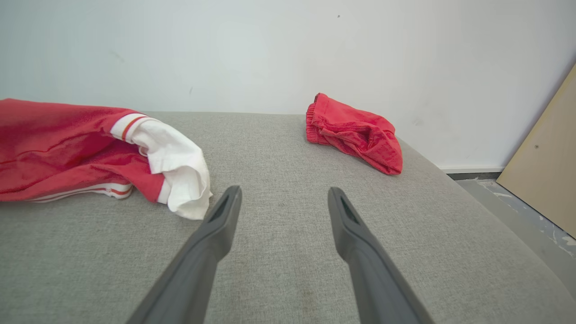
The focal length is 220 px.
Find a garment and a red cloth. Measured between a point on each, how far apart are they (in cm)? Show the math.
Garment: pixel (70, 154), depth ≈ 19.3 cm
Red cloth: pixel (344, 127), depth ≈ 30.9 cm
Gap in the image plane ≈ 28.2 cm
Depth gap = 30.9 - 19.3 = 11.6 cm
Distance = √(gap in the image plane² + depth gap²) = √(28.2² + 11.6²) = 30.5 cm
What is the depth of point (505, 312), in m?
0.169
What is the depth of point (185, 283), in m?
0.063
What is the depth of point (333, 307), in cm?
16.0
